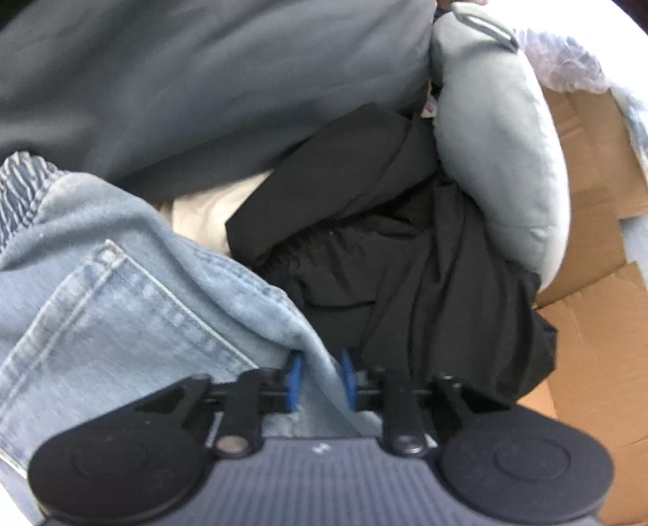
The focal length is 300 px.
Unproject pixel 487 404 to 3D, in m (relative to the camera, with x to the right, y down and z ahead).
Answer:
(0.053, 0.034, 0.078)

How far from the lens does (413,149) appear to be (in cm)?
19.1

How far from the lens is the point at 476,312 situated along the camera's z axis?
0.572 feet

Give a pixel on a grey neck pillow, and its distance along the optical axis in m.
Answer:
(498,162), 0.150 m

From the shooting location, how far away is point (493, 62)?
11.8 cm

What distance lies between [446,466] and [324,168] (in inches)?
6.94

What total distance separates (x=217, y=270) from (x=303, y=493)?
107mm

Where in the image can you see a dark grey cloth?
(182,81)

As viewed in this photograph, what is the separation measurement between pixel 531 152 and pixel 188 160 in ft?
0.691

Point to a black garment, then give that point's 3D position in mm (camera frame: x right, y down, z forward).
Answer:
(405,263), at (59, -18, 190)

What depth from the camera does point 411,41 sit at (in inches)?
5.79

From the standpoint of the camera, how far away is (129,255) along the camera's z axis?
0.137 metres

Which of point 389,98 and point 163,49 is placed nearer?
point 163,49

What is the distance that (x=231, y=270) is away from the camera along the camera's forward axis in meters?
0.136

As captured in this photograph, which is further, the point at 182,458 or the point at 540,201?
the point at 540,201

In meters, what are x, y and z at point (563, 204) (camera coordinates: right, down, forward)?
(0.168, -0.059, 0.148)

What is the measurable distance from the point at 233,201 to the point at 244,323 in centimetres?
8.9

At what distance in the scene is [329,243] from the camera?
18.9 centimetres

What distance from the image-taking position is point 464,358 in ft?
0.569
